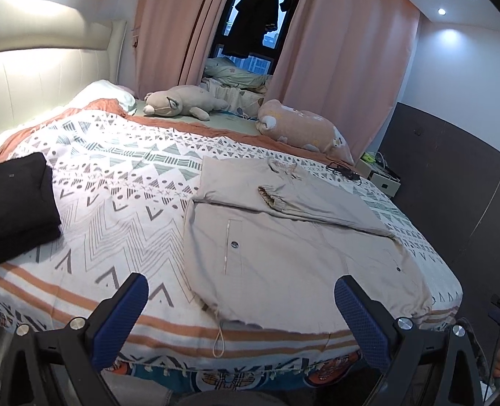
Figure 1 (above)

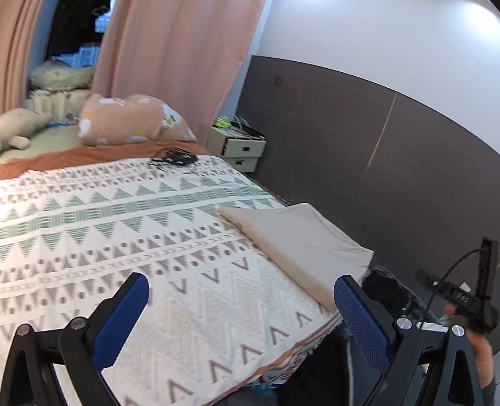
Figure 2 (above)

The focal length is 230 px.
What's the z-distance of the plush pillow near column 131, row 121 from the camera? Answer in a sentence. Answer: It's about 101.5 centimeters away.
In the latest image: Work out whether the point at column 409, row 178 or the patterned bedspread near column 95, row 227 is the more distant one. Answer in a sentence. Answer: I'd go with the point at column 409, row 178.
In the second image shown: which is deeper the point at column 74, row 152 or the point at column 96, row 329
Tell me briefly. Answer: Looks like the point at column 74, row 152.
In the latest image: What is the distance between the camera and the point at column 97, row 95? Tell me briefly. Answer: Looks like 102.3 centimeters.
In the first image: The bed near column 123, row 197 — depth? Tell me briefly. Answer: 47.0 centimeters from the camera.
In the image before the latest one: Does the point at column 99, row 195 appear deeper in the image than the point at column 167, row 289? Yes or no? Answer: yes
